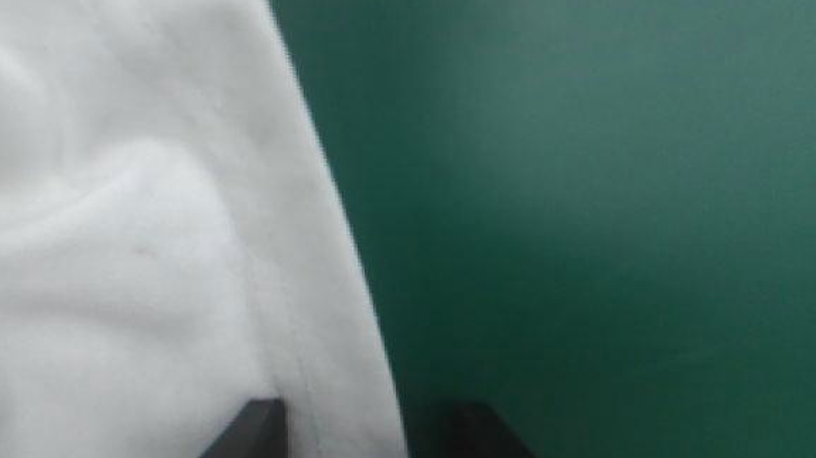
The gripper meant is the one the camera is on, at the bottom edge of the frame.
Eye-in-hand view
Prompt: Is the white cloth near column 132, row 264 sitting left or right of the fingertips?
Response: Left.

